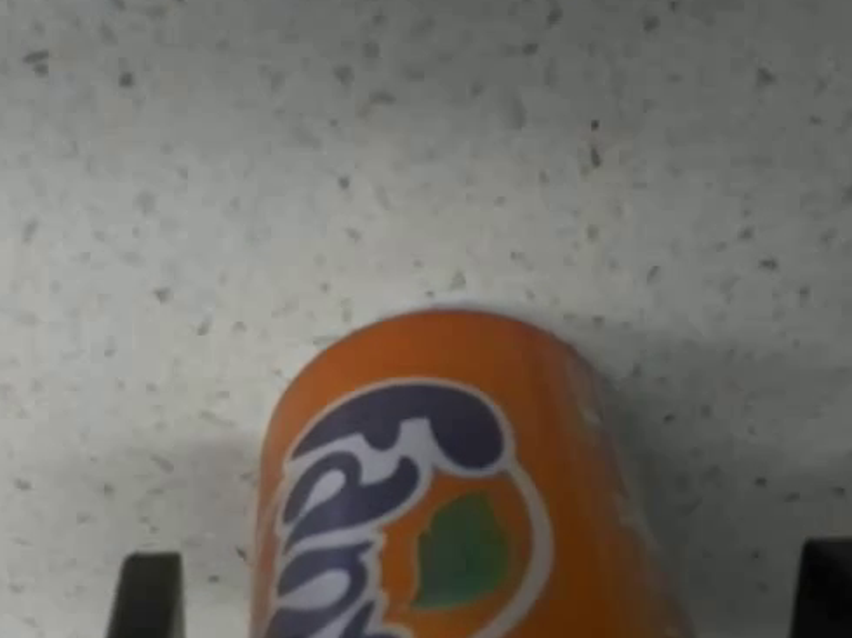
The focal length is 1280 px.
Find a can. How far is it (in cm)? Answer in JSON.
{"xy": [459, 614], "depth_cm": 14.0}
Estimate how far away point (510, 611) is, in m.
0.14
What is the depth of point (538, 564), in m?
0.15
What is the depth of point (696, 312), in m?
0.19
